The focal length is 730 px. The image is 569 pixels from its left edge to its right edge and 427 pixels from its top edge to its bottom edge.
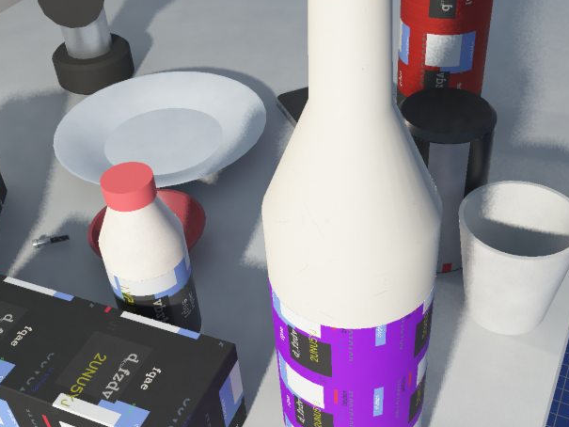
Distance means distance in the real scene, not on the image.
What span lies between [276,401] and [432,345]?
0.110 metres

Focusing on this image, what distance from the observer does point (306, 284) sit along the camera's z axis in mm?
294

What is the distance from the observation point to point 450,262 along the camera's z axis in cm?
52.2

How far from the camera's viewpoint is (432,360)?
0.473 metres

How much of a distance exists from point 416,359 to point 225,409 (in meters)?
0.129

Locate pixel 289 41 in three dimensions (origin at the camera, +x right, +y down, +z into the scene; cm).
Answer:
(0.5, -19.7, 83.3)

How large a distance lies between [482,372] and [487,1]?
30.2 centimetres

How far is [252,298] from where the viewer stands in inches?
20.69

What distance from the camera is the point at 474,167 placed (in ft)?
1.550

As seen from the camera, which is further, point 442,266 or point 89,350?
point 442,266

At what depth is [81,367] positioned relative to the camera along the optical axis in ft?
1.300

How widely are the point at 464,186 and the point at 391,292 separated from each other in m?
0.208

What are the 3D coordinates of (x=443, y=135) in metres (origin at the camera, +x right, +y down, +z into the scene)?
(0.100, -0.049, 0.456)

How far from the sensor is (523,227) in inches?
19.54

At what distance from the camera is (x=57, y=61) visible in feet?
2.486

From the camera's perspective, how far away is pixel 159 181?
0.615 metres

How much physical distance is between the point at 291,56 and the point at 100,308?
45.6 centimetres

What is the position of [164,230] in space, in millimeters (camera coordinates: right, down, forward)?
(-70, 10, 421)

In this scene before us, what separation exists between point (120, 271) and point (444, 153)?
8.38 inches
